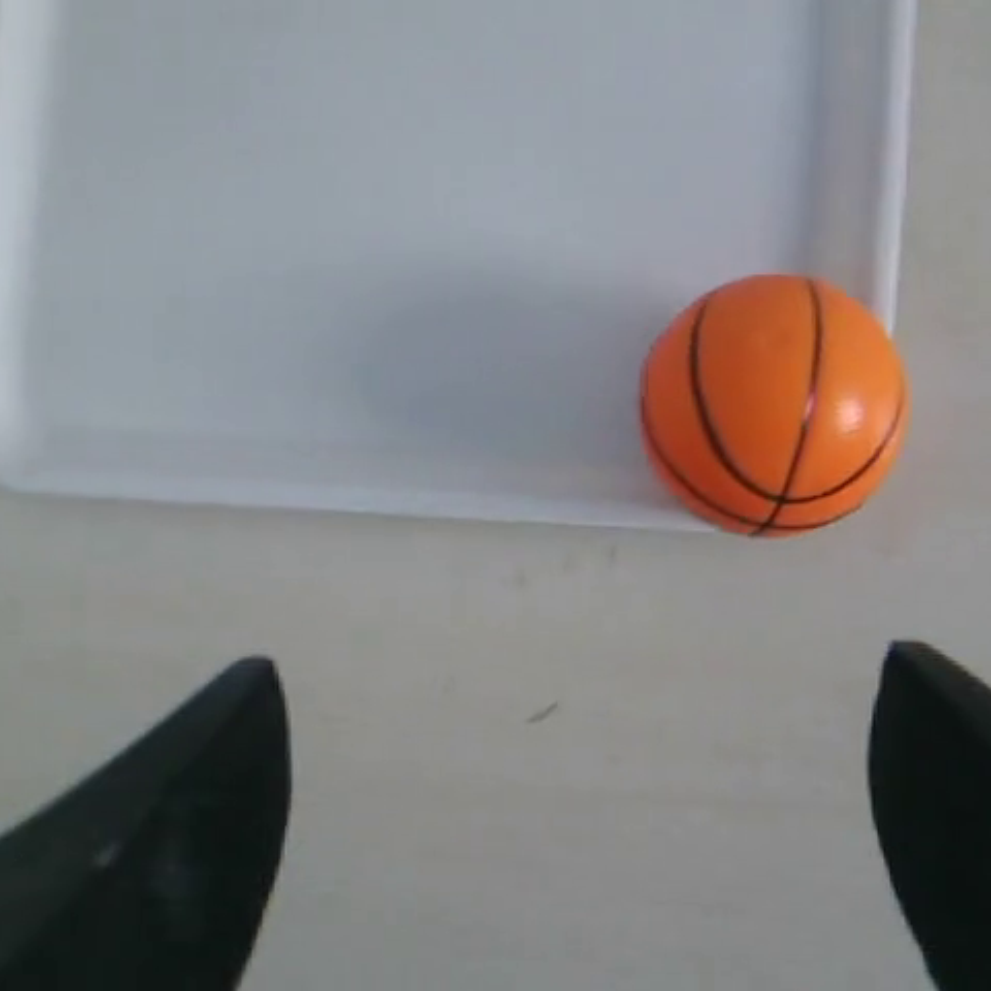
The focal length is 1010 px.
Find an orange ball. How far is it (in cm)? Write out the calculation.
Position in the image: (771, 407)
Endpoints: (641, 405), (905, 405)
Size in the image = 905 - 641 = 264 px
Physical size: about 5.6 cm
Distance = focal length * physical size / size in the image = 1010 * 5.6 / 264 = 21.4 cm
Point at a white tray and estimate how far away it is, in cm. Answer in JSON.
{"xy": [337, 248], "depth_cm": 28.9}
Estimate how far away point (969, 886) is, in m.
0.096
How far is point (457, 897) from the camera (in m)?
0.273
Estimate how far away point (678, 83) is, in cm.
27.6
